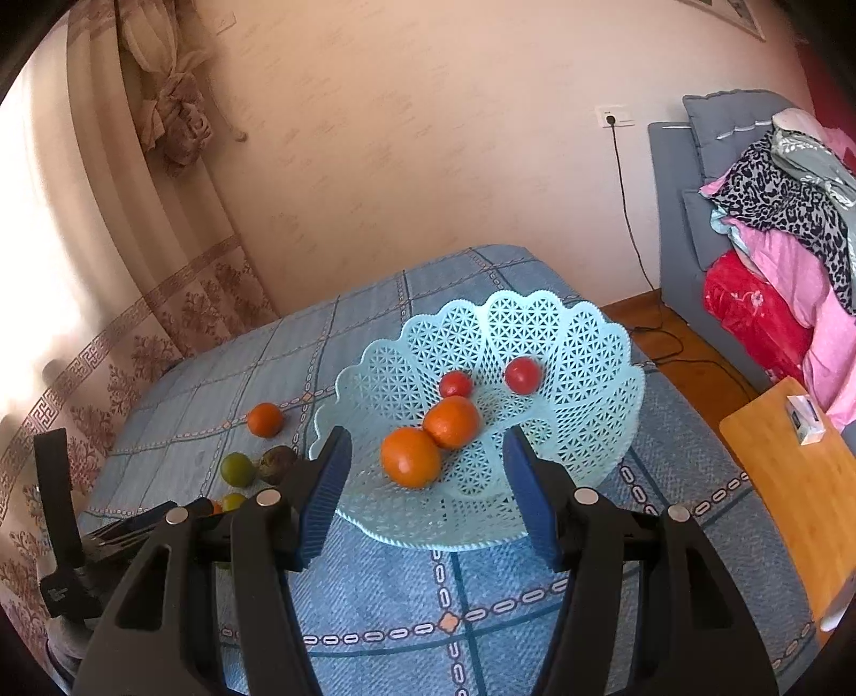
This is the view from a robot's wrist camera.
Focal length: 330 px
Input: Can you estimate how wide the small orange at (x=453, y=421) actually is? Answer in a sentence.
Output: My estimate is 0.035m.
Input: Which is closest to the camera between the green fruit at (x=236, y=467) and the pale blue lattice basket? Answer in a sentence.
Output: It looks like the pale blue lattice basket is nearer.
